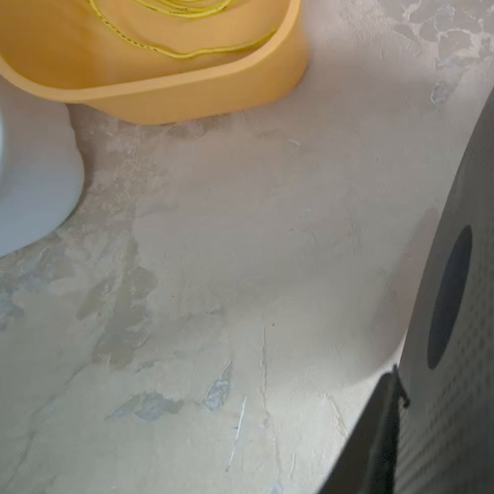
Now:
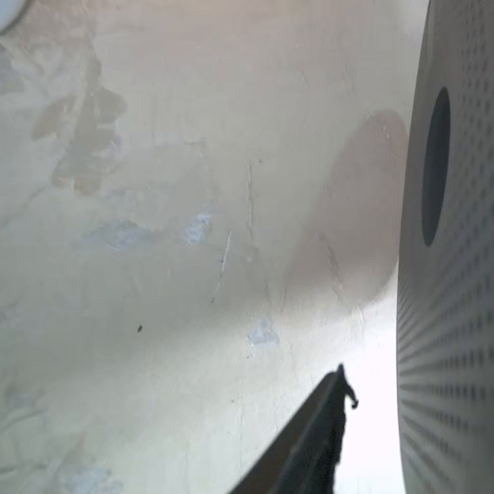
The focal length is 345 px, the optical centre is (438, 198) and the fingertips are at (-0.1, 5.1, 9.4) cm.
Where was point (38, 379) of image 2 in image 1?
out of view
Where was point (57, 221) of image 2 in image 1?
[94, 396]
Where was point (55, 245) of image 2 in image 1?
[90, 420]
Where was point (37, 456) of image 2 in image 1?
out of view
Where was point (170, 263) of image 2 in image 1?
[190, 433]
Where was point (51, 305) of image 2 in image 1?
[83, 480]
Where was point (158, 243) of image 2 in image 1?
[180, 413]
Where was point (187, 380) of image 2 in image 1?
out of view
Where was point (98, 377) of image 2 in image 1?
out of view
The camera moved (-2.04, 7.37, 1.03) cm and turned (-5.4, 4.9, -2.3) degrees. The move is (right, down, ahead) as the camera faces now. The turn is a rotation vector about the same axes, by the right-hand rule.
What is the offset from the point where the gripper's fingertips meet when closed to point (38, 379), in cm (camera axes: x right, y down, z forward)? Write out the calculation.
Match in image 1: out of view, so can't triangulate
Depth by eye ≈ 18.3 cm
Right of the camera ≈ -21.3 cm
Down from the camera ≈ 9.1 cm
Offset = (right, down, depth) - fingertips = (-21.3, 9.1, 18.3) - (-0.1, 5.1, 9.4) = (-21.2, 4.0, 8.9) cm
Between the fingers? no
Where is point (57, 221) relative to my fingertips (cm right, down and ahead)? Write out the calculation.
Match in image 1: (94, 396)
Lens distortion: small, but non-square pixels can throw off triangulation
Depth by eye ≈ 19.1 cm
Right of the camera = (x - centre x) * depth / focal length = (57 - 438) * 19.1 / 345 = -21.1 cm
Down from the camera = (y - centre y) * depth / focal length = (221 - 198) * 19.1 / 345 = 1.3 cm
Offset = (right, down, depth) - fingertips = (-21.1, 1.3, 19.1) - (-0.1, 5.1, 9.4) = (-21.0, -3.8, 9.7) cm
Between the fingers? no
